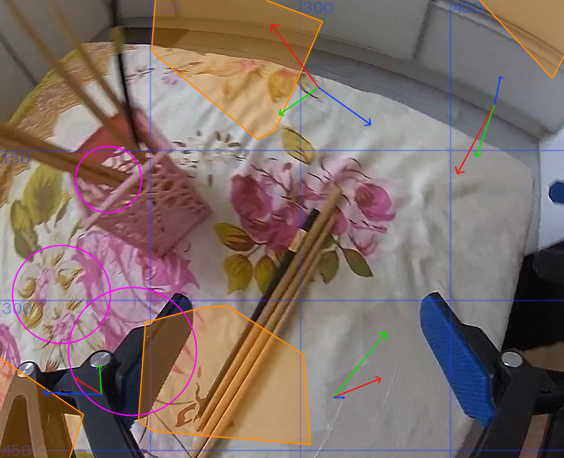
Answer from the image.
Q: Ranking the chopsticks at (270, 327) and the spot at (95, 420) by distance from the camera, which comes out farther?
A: the chopsticks at (270, 327)
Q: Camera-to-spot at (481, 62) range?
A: about 0.484 meters
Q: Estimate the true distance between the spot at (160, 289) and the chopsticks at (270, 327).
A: about 0.103 meters
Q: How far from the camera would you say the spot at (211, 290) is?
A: about 0.242 meters
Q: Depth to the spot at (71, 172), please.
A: about 0.176 meters
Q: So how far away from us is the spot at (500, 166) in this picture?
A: about 0.246 meters
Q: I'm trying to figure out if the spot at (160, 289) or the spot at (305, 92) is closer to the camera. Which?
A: the spot at (160, 289)
